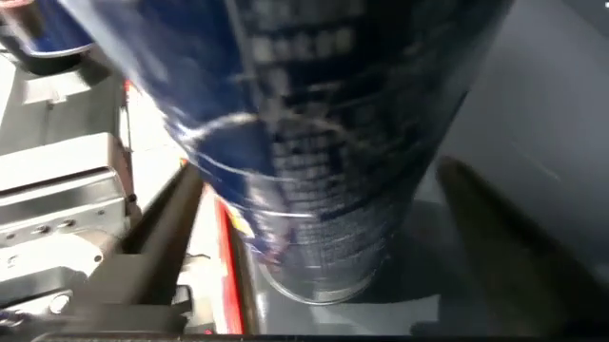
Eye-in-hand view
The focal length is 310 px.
The camera depth at the red strip at [226, 261] is 173 mm.
From the lens, the surface at [550, 66] is about 224 mm away.
The camera sees the surface at [579, 125] at a depth of 197 mm.
The range from the camera to the surface at [535, 155] is 191 mm.
The surface at [240, 310] appears at a camera distance of 160 mm.
The surface at [56, 170] sits 340 mm from the camera.
From where the picture was taken, the surface at [487, 154] is about 194 mm away.
